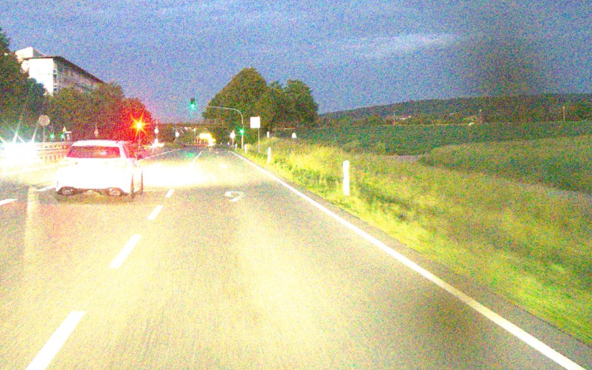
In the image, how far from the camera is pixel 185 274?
9.63 metres

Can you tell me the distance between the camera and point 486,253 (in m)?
12.4

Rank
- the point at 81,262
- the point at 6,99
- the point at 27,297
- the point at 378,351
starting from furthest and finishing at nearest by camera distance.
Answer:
1. the point at 6,99
2. the point at 81,262
3. the point at 27,297
4. the point at 378,351

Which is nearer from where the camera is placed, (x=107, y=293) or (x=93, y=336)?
(x=93, y=336)

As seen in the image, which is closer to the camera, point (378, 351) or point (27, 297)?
point (378, 351)

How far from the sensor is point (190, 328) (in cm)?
682

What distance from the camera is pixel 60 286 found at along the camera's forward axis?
8.61m

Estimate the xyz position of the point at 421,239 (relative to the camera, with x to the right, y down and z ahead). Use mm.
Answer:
(1889, 776, 13041)

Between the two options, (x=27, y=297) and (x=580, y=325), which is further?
(x=27, y=297)

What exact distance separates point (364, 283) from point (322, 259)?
5.78 ft

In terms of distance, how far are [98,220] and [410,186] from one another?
12.0 meters

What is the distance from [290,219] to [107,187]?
437 cm

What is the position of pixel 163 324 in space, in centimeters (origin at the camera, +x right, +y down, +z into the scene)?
(-111, 112, 710)

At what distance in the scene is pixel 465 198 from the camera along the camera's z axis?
74.4 feet

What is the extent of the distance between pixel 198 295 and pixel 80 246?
3.91 meters

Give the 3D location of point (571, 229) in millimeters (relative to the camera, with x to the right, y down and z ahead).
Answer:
(4922, 744, 15619)

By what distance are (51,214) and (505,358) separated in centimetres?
1203

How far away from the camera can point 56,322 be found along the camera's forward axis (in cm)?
696

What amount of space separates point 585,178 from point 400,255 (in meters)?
17.2

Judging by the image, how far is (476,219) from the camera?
17.7 meters

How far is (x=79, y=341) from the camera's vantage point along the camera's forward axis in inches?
250

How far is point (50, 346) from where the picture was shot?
6.15 meters

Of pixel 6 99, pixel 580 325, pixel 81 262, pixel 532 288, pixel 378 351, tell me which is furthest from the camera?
pixel 6 99
